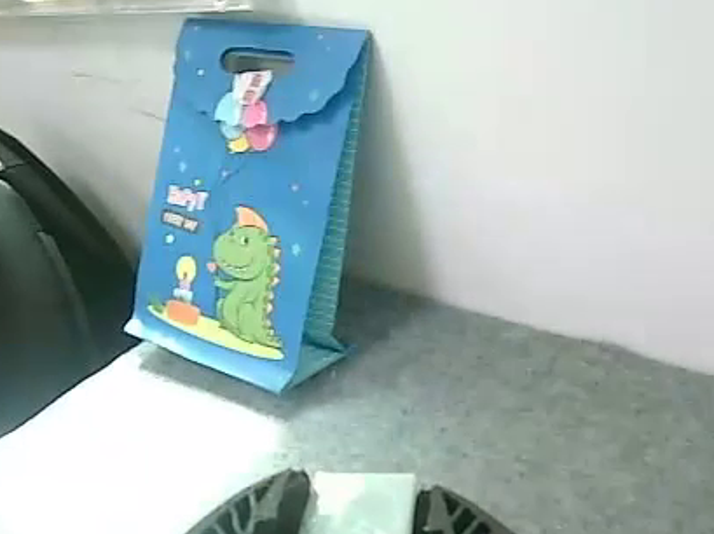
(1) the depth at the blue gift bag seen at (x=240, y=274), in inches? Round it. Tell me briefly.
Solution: The camera sees the blue gift bag seen at (x=240, y=274) at a depth of 23 in.
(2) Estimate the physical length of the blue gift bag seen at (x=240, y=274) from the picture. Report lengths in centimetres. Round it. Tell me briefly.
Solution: The length of the blue gift bag seen at (x=240, y=274) is about 25 cm.
